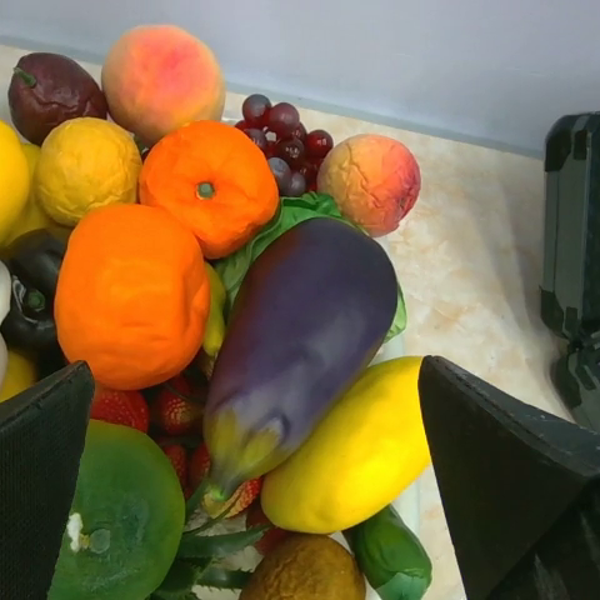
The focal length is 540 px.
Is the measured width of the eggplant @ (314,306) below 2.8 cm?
no
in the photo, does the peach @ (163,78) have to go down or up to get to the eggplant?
down
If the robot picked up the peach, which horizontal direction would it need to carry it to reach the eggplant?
right
